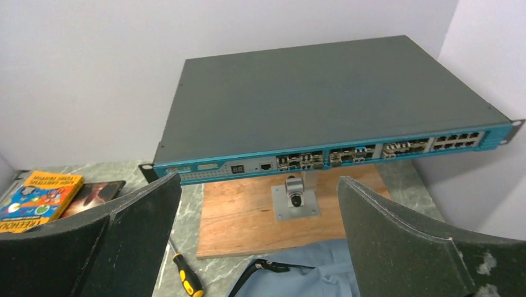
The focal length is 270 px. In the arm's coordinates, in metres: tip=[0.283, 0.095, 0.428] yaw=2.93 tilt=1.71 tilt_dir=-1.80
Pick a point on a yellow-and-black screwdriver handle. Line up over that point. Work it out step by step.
Yellow-and-black screwdriver handle: pixel (188, 278)
Spot straight below the gripper: (276, 269)
Gap right in the image: about -0.190 m
Gap up in the image: about 0.113 m (measured in the arm's xy plane; from this camera angle, the point appears below the landing spot)
Image right, in the arm's axes = (cos(yaw), sin(yaw)) = (cos(2.93), sin(2.93)) = (-0.978, 0.210)
Image up, in the arm's axes = (-sin(yaw), cos(yaw)) = (-0.210, -0.978)
Move = gap right * image right + gap up * image up = -0.190 * (-0.978, 0.210) + 0.113 * (-0.210, -0.978) = (0.162, -0.150) m
Target = tip + move = (0.283, 0.095) + (0.162, -0.150) = (0.445, -0.055) m
Length of the move = sqrt(0.162^2 + (-0.150)^2) = 0.221 m
Lined up before moving (within 0.02 m)? 0.221 >= 0.02, so no
